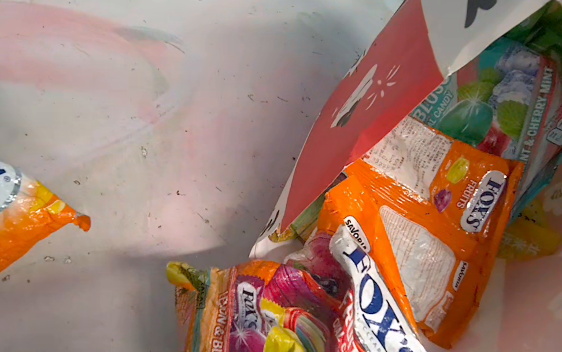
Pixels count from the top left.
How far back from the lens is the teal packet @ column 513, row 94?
26.2cm.

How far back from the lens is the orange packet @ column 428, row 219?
26.7cm.

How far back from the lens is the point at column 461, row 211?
27.1cm.

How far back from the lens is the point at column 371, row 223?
23.4cm.

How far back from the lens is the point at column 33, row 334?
19.1cm.

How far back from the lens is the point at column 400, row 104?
16.6cm.

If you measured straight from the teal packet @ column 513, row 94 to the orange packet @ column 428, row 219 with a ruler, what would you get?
9.4cm.

